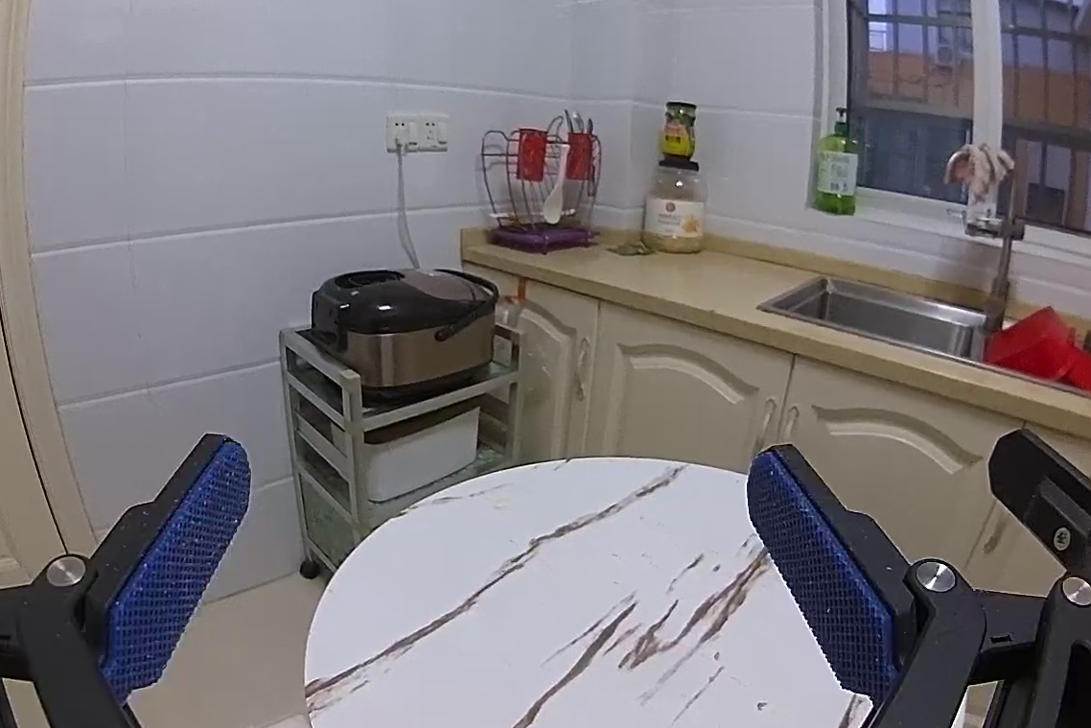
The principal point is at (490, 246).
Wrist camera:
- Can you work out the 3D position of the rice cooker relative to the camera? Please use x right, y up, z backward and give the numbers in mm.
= (-153, -97, -1179)
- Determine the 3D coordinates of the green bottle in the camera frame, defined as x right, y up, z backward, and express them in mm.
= (878, 336, -1395)
